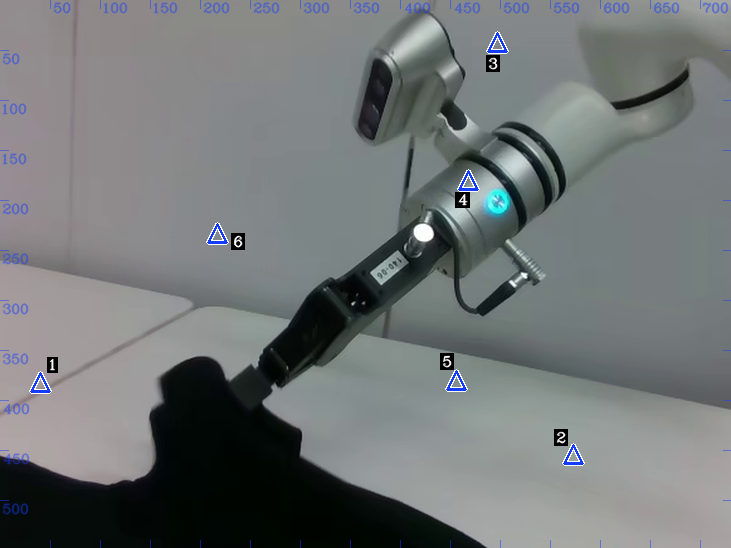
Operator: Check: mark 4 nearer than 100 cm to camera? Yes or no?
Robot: yes
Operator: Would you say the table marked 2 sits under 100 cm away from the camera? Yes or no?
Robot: yes
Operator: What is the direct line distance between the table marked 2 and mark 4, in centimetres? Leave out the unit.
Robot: 25.4
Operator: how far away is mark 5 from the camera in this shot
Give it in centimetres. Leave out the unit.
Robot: 71.5
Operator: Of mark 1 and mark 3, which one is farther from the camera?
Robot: mark 3
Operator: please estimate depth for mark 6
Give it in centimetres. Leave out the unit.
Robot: 84.9
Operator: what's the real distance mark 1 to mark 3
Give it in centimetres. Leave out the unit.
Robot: 51.2
